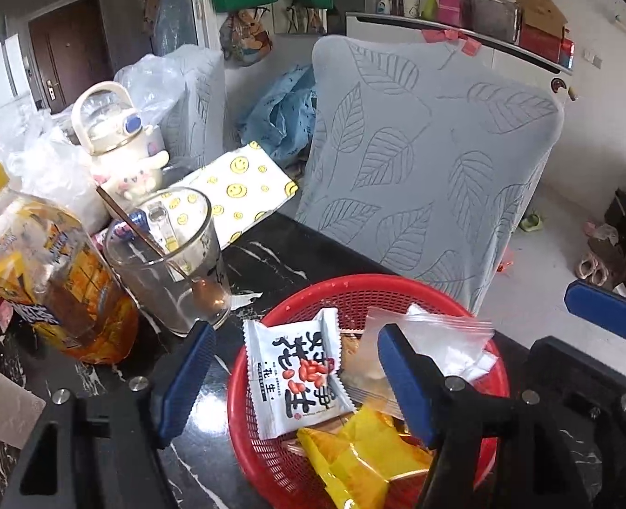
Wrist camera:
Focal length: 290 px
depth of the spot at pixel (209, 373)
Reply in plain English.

The distance between the lens and the spot at pixel (209, 373) is 21.1 cm.

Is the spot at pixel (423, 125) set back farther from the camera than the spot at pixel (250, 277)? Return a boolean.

True

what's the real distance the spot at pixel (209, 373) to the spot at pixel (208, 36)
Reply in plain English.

A string stretched from the spot at pixel (209, 373) to the spot at pixel (208, 36) would measure 183.8 cm.

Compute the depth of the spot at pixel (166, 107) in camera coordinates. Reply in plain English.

The camera's distance to the spot at pixel (166, 107) comes out to 40.2 cm.

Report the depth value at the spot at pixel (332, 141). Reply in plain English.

The spot at pixel (332, 141) appears at a camera distance of 49.5 cm.

